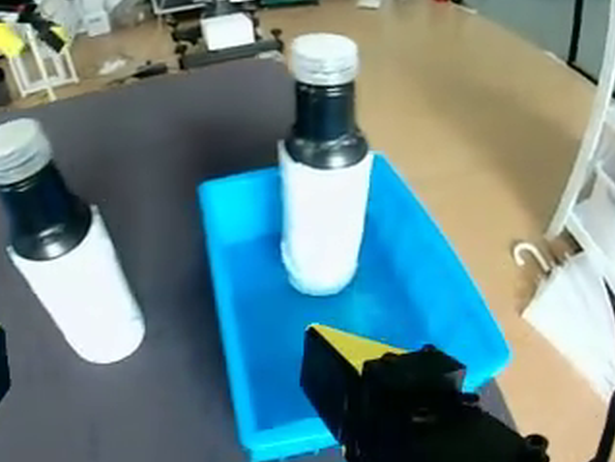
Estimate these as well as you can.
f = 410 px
- Which is farther out, the binned bottle at (322, 192) or the free bottle at (62, 248)?
- the binned bottle
- Taking depth into account, what's the distance between the free bottle at (62, 248) and the binned bottle at (322, 192)? A rough figure will do.
- 6 inches
- camera to the surface at (436, 26) distance pls
A rough figure will do.
- 123 inches
- Along the viewing direction, how far away is the surface at (209, 0)? A rough figure will do.
- 87 inches
- distance camera the surface at (447, 157)
A rough figure will do.
- 73 inches
